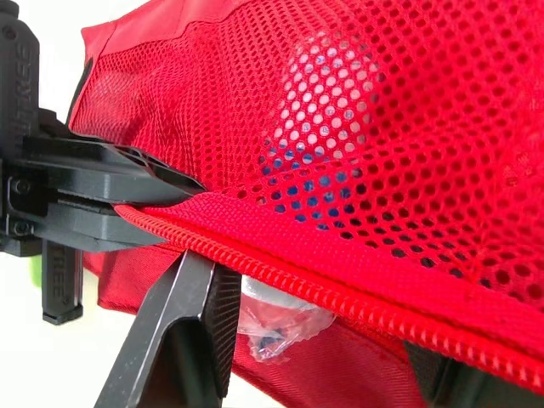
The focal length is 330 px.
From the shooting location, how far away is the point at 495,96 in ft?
0.296

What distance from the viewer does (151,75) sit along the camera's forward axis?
199mm

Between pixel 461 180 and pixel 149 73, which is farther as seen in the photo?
pixel 149 73

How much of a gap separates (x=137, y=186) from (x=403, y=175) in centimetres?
7.4

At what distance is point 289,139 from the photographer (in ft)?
0.397

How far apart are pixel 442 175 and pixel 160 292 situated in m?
0.077

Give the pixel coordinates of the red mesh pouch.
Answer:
(408, 127)

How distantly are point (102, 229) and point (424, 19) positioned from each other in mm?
116

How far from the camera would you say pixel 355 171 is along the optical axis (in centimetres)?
9.9

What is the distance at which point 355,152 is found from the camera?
0.105m

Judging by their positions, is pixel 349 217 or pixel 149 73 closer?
pixel 349 217

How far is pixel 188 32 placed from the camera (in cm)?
18.9

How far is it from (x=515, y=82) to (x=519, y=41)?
0.41 inches

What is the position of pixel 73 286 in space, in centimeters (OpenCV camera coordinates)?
(-8.4, 3.4, 13.7)

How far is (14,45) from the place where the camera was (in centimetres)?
10.0

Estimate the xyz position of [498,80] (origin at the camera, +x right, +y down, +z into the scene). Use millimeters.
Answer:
(60, -34, 88)

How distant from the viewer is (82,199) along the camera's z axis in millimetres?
100
